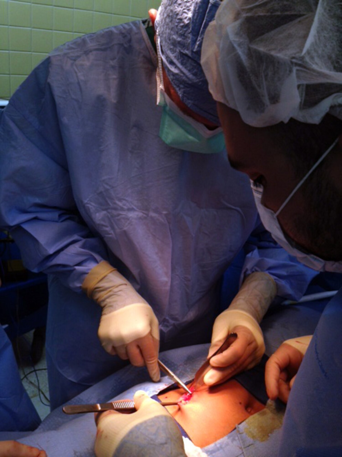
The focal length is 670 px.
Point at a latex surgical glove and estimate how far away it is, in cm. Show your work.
Position in the image: (124, 319)
Endpoints: (96, 265), (157, 380)
Size in pixels = √((157 − 96)² + (380 − 265)²) = 130 px
Actual size ≈ 19.2 cm
Distance = focal length × actual size ÷ size in pixels = 670 × 19.2 ÷ 130 = 99.0 cm
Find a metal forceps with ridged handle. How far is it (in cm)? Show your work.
Position in the image: (106, 406)
Endpoints: (63, 409), (177, 402)
Size in pixels = √((177 − 63)² + (409 − 402)²) = 114 px
Actual size ≈ 15.3 cm
Distance = focal length × actual size ÷ size in pixels = 670 × 15.3 ÷ 114 = 89.9 cm
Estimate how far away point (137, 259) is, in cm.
101.6
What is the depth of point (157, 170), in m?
0.991
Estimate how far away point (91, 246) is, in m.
1.027
